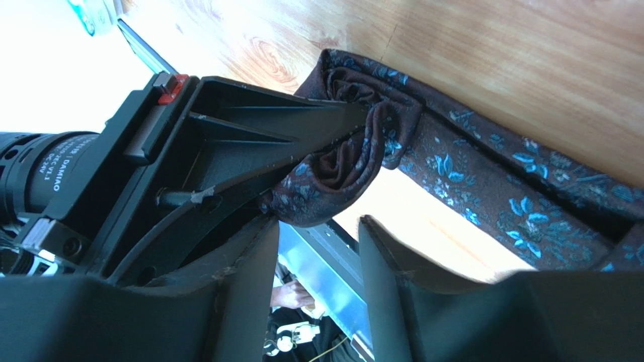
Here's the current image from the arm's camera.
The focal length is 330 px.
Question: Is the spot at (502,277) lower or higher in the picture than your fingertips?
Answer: In the picture, the spot at (502,277) appears lower than the fingertips.

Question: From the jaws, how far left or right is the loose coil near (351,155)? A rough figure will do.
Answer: Measured left/right from the fingertips, the loose coil near (351,155) sits 15mm right.

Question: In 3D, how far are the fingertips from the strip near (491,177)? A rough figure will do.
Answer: Measured at the fingertips, my distance to the strip near (491,177) is 74mm.

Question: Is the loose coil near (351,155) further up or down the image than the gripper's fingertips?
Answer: The loose coil near (351,155) is further up in the image.

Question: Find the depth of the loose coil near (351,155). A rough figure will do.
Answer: Looking through the camera, the loose coil near (351,155) is about 135mm away.

